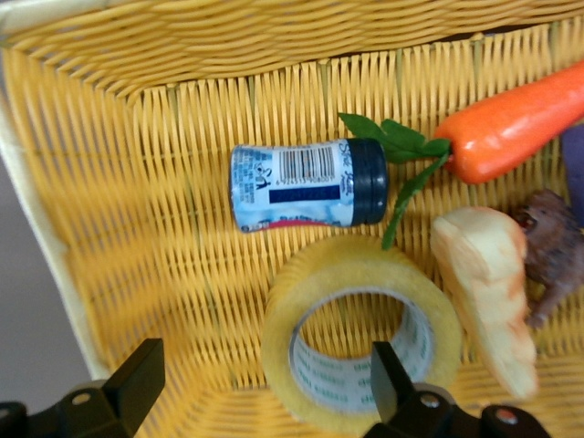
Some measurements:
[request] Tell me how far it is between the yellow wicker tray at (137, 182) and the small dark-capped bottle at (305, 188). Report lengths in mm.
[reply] Approximately 109 mm.
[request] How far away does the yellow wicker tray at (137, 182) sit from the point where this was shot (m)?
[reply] Approximately 0.215 m.
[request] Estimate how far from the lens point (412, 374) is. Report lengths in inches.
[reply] Approximately 8.2 in.
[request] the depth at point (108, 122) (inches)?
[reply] Approximately 7.7 in.
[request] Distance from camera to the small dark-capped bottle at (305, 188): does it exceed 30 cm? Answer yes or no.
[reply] No.
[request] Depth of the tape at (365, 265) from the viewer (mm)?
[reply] Approximately 184 mm.
